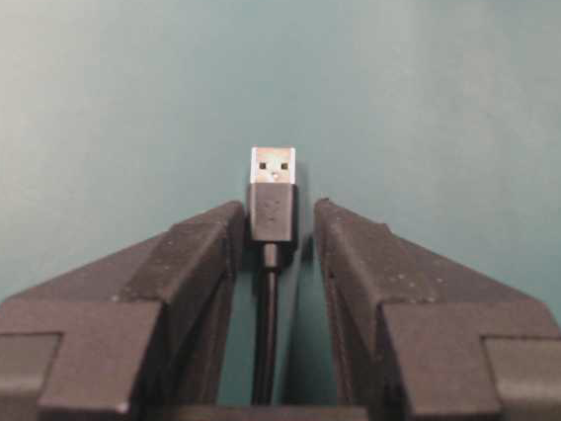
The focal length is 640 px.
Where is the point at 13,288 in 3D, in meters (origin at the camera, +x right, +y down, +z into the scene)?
(-0.061, 0.018, 0.148)

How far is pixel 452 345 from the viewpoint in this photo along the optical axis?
0.247 ft

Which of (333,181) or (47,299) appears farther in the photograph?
(333,181)

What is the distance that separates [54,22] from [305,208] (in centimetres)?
8.3

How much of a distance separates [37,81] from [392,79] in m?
0.092

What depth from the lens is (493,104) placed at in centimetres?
15.9

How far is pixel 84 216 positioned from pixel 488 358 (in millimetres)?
108

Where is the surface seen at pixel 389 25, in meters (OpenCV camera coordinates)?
(0.028, -0.048, 0.166)

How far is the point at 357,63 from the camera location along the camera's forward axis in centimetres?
16.5

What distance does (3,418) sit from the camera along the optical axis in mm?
66

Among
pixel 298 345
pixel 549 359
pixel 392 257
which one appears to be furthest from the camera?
pixel 298 345

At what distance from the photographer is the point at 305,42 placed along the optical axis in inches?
6.58

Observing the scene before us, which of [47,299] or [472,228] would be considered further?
[472,228]

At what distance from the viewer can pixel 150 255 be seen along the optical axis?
10.5 cm

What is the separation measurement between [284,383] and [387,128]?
0.218 ft

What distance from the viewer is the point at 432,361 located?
0.238ft

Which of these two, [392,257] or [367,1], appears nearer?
[392,257]

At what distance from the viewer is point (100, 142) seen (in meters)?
0.159

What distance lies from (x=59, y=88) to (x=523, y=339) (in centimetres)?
13.3

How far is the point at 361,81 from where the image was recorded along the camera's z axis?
0.164 meters

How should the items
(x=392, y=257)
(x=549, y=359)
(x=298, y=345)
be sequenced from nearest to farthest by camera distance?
(x=549, y=359) → (x=392, y=257) → (x=298, y=345)

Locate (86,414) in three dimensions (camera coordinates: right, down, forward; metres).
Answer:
(-0.020, 0.021, 0.065)

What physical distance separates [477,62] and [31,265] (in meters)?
0.119
